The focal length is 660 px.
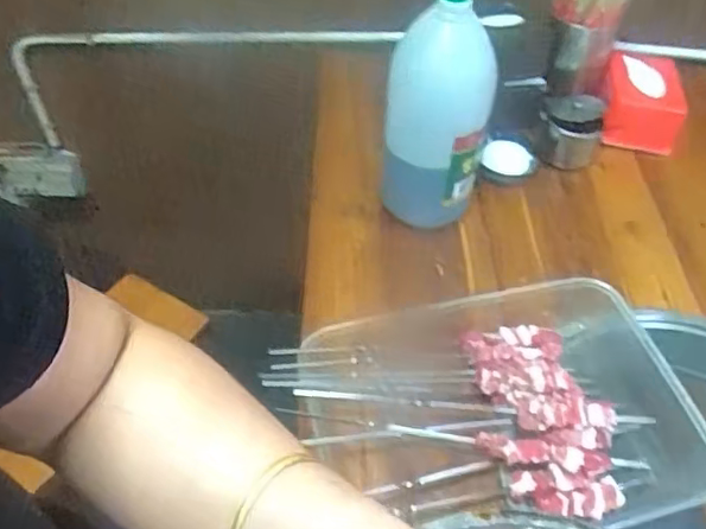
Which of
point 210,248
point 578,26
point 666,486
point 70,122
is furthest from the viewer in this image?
point 210,248

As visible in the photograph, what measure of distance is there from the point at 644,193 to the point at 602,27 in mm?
225

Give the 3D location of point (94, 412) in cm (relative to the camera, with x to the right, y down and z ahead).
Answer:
(-12.7, 7.3, 33.4)

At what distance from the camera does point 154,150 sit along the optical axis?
4.377 feet

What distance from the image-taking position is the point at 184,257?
1.459 meters

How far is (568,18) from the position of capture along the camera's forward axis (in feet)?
2.815

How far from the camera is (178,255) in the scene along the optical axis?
145.7 centimetres

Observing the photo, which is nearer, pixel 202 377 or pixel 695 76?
pixel 202 377

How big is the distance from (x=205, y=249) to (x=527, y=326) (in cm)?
91.4

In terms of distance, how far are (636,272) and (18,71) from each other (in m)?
1.004

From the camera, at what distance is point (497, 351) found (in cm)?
66.1

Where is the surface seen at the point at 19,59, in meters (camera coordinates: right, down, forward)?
(-0.537, -0.330, 1.117)

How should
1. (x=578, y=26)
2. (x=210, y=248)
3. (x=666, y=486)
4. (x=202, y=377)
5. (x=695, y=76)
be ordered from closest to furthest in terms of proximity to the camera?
(x=202, y=377) < (x=666, y=486) < (x=578, y=26) < (x=695, y=76) < (x=210, y=248)

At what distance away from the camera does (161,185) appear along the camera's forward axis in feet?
4.519

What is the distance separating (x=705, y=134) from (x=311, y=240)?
0.549 meters

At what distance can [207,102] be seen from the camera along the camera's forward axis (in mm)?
1267

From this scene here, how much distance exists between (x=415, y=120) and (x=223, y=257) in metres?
0.826

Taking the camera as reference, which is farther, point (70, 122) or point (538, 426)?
point (70, 122)

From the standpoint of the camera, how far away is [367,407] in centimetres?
61.6

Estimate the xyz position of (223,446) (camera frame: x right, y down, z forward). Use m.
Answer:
(-0.064, 0.091, 0.334)

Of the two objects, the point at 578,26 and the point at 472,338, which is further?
the point at 578,26

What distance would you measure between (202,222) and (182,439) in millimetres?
1126

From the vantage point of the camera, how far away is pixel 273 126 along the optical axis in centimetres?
127.6
